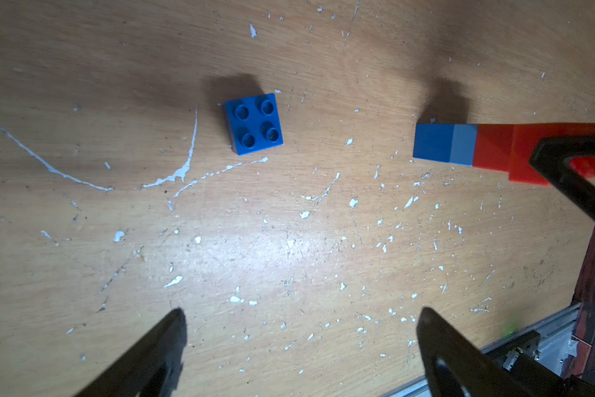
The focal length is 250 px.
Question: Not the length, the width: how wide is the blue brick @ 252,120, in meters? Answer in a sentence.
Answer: Width-wise, the blue brick @ 252,120 comes in at 0.034 meters.

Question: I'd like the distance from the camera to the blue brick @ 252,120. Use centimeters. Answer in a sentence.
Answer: In camera coordinates, the blue brick @ 252,120 has a depth of 15.5 centimeters.

